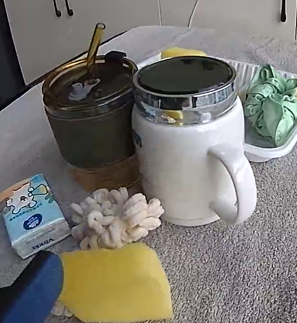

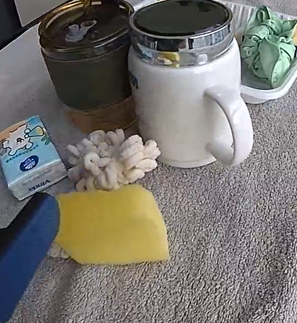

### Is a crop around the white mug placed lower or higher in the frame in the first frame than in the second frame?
Lower

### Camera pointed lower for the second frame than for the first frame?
Yes

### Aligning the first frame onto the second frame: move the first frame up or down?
Up

